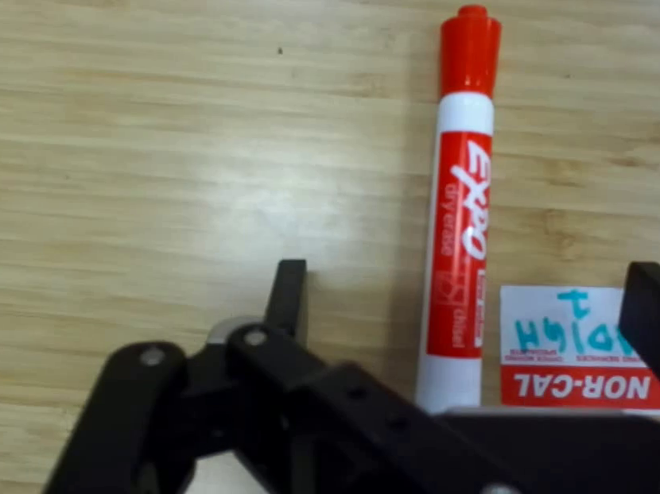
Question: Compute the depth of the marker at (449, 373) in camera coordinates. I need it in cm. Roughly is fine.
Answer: 15 centimetres

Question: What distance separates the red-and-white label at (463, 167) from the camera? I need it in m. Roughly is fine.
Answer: 0.16 metres

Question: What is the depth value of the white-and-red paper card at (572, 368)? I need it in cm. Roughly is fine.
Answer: 17 centimetres

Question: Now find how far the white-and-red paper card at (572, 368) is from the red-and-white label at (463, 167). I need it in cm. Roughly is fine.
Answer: 7 centimetres

